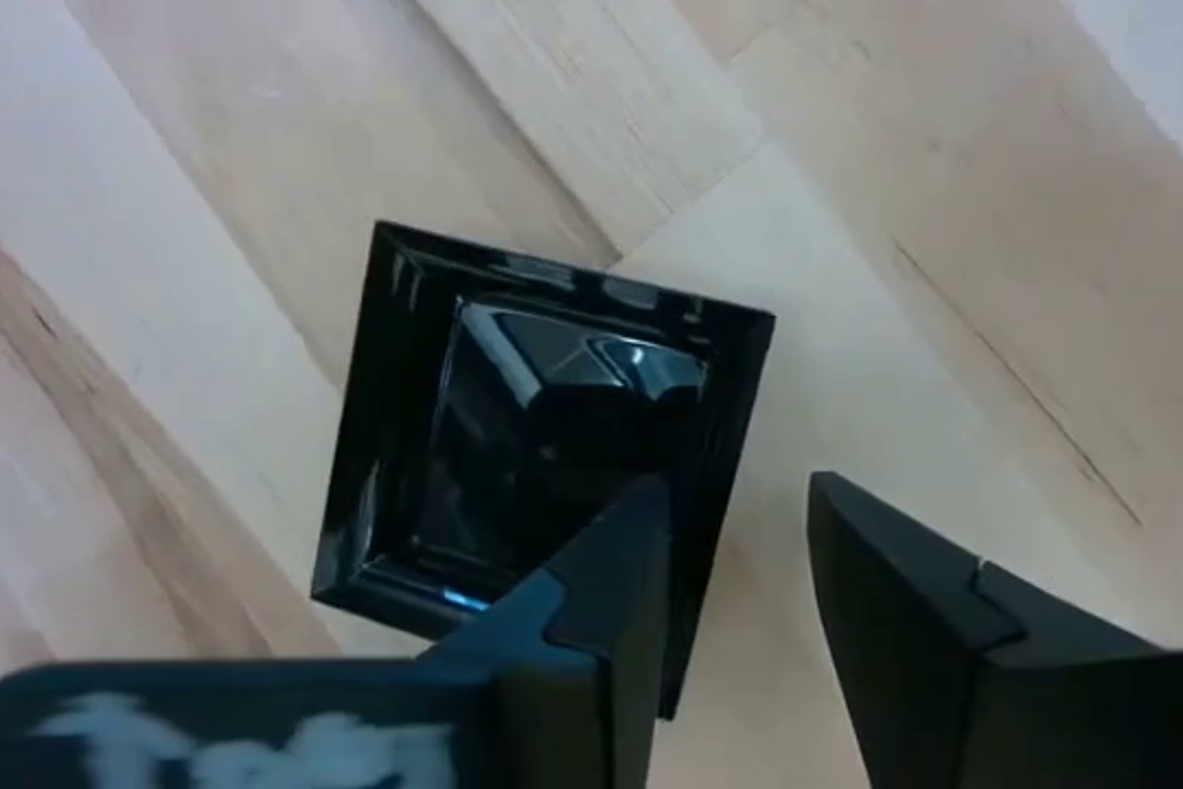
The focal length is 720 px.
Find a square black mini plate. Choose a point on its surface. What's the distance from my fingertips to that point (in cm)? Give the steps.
Where the fingertips would meet: pixel (755, 511), depth ≈ 10.9 cm
Square black mini plate: pixel (555, 380), depth ≈ 11.4 cm
Ahead = object depth − fingertip depth = 11.4 − 10.9 = 0.5 cm
Right of the fingertips ≈ -3.1 cm
Down from the fingertips ≈ -2.0 cm
Straight-line distance = √(ahead² + right² + down²) = √(0.5² + (-3.1)² + (-2.0)²) = 3.7 cm
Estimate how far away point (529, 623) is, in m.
0.062
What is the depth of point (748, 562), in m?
0.118
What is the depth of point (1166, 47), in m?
0.101
